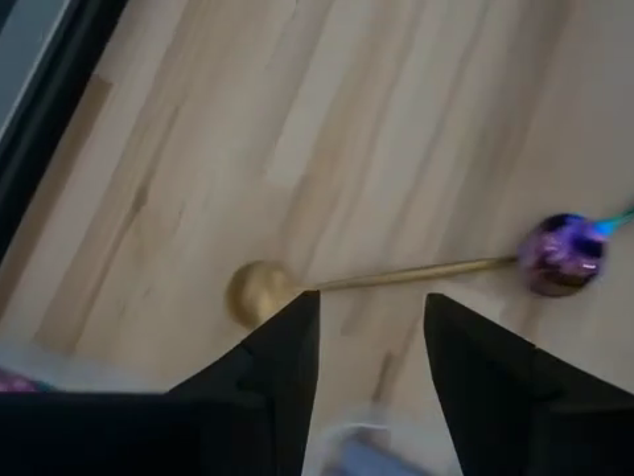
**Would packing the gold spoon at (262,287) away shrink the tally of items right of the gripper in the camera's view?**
no

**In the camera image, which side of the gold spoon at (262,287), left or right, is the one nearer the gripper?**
right

